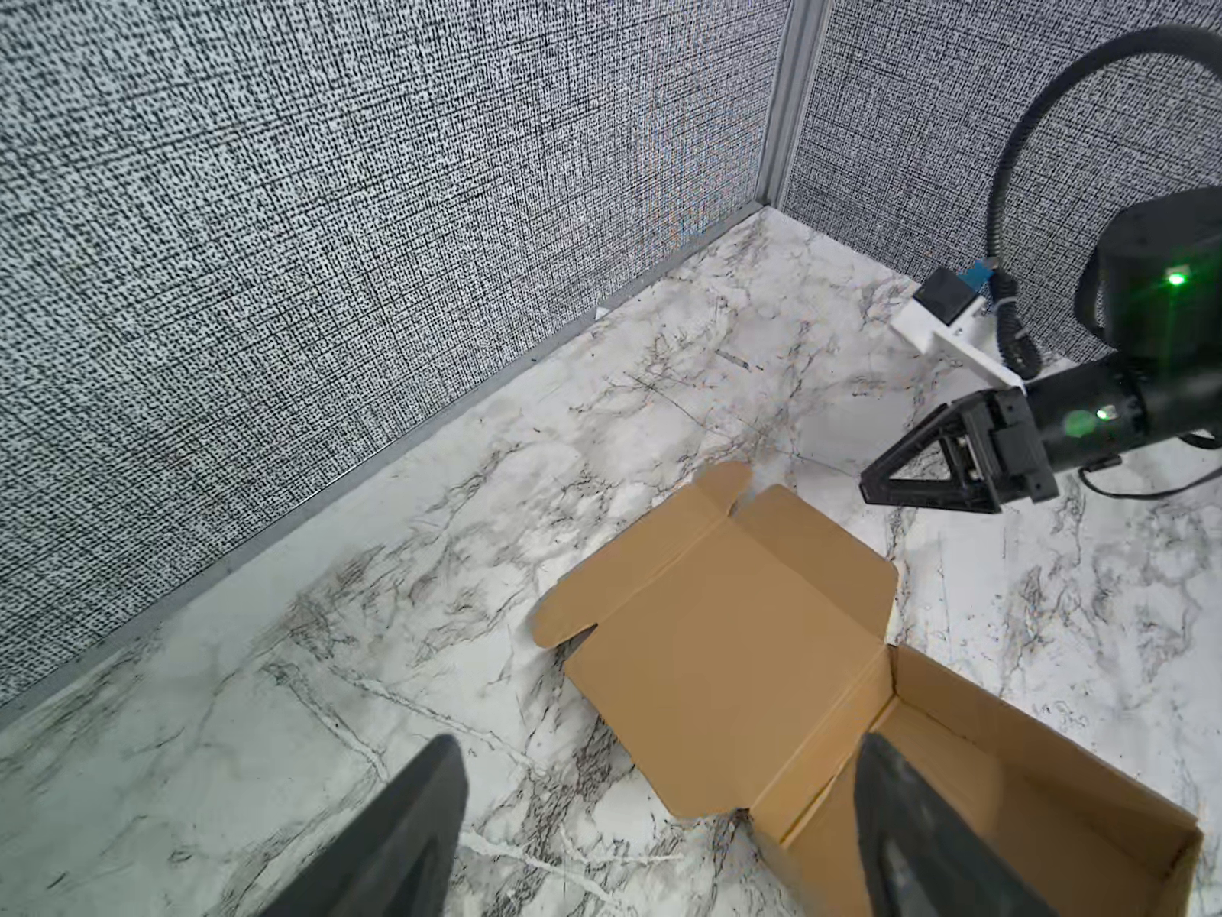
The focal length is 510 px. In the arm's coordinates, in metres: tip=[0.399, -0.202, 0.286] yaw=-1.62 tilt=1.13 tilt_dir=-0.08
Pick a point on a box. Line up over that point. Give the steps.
Box: pixel (736, 666)
Going straight down, the gripper lands at: (620, 849)
Gap right in the picture ≈ 0.068 m
Gap up in the picture ≈ 0.085 m
Picture right, in the arm's axes = (cos(yaw), sin(yaw)) = (cos(-1.62), sin(-1.62)) = (-0.049, -0.999)
Picture up, in the arm's axes = (-sin(yaw), cos(yaw)) = (0.999, -0.049)
Move = gap right × picture right + gap up × picture up = 0.068 × (-0.049, -0.999) + 0.085 × (0.999, -0.049) = (0.082, -0.072) m
New position = tip + move = (0.399, -0.202) + (0.082, -0.072) = (0.481, -0.274) m
Length of the move = √(0.082² + (-0.072)²) = 0.109 m
Lined up already (within 0.02 m)? 0.109 ≥ 0.02, so no
